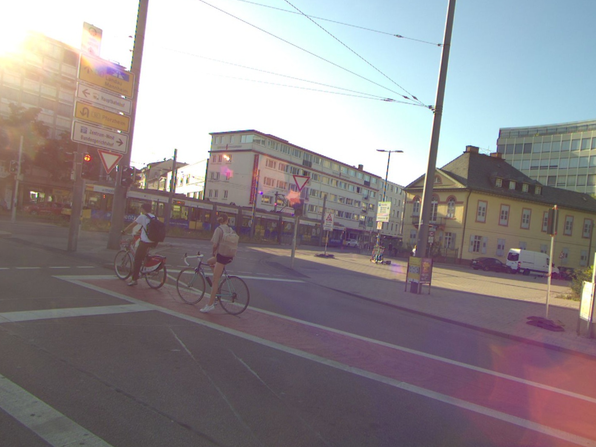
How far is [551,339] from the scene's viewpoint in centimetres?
885

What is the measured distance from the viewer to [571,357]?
780 cm

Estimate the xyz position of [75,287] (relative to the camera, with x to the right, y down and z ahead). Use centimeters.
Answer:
(-417, 118, 818)

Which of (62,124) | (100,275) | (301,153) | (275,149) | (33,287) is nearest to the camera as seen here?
(33,287)

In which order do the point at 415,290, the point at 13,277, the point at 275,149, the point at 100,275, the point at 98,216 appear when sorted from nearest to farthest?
the point at 13,277, the point at 100,275, the point at 415,290, the point at 98,216, the point at 275,149

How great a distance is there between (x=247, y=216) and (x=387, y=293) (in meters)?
35.4

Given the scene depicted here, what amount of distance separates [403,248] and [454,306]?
36880 millimetres

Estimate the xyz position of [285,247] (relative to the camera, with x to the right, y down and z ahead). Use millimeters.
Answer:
(-1143, 2091, 38639)

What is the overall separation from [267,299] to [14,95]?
52.0 metres

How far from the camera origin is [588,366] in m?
7.13

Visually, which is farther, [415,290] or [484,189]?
[484,189]

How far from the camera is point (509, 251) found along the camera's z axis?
51.3 meters

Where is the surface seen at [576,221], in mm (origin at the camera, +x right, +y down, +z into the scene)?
(37420, -324, 54134)

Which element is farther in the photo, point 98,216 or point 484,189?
point 484,189

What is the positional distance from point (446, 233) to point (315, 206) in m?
32.0

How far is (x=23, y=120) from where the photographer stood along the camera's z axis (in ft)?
143

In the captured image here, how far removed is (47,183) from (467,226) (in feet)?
166

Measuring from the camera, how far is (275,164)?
70723 millimetres

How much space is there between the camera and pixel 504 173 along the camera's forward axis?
54939 mm

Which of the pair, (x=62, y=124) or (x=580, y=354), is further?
(x=62, y=124)

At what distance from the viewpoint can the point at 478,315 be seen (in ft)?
36.1

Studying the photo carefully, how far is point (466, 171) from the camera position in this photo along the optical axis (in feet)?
173

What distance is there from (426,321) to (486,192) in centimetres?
4490
